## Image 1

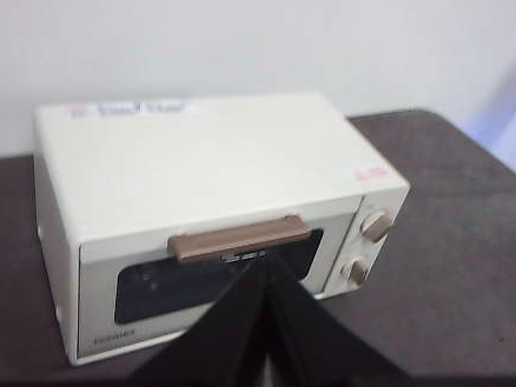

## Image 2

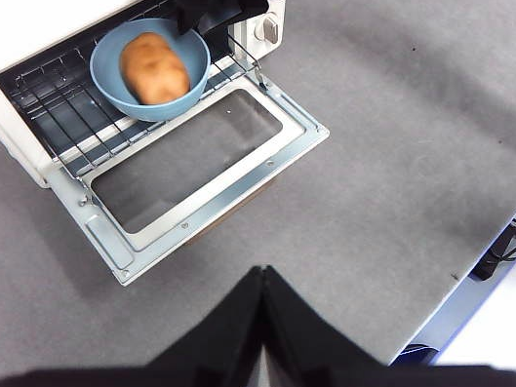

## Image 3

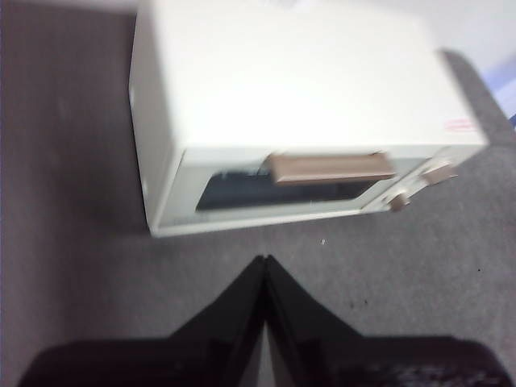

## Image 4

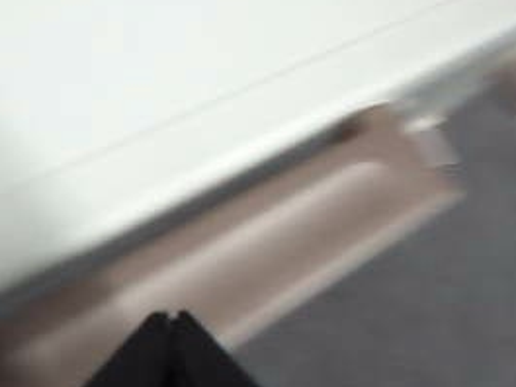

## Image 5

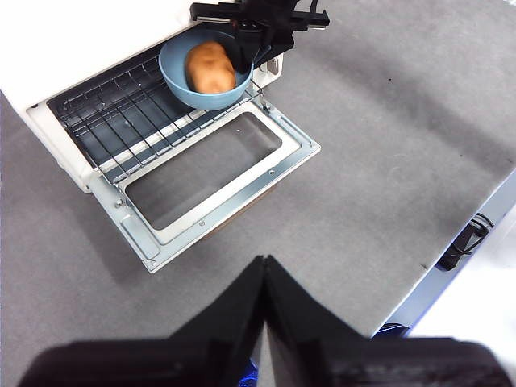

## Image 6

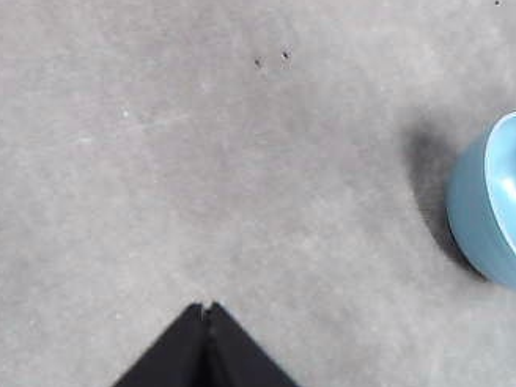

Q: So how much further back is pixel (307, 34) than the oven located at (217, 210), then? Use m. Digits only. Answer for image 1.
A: 0.416
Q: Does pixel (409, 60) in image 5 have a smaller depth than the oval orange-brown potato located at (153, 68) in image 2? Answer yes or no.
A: no
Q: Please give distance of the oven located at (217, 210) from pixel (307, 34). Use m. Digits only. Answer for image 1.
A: 0.520
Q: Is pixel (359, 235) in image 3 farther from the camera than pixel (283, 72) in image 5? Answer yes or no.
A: no
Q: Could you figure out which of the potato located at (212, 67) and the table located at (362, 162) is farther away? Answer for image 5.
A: table
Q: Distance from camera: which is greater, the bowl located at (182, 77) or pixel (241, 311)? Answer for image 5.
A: bowl located at (182, 77)
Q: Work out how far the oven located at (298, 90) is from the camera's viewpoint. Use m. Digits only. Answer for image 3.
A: 0.344
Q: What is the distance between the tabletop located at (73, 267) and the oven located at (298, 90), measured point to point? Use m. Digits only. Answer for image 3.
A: 0.297
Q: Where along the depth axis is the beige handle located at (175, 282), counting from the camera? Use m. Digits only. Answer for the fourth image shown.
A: 0.170
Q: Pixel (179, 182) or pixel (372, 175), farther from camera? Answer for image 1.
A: pixel (372, 175)
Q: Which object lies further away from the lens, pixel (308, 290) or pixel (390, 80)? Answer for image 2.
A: pixel (390, 80)
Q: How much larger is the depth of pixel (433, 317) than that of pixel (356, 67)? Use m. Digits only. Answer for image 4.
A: 0.255
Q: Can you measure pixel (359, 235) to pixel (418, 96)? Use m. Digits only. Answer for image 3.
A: 0.227
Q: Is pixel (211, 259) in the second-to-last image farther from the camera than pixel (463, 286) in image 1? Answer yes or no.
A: no
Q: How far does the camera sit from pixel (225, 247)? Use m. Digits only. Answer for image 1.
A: 0.479
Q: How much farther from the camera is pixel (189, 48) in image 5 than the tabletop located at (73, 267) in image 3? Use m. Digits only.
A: 0.103
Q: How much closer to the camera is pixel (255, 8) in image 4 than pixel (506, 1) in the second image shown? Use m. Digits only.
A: 0.525
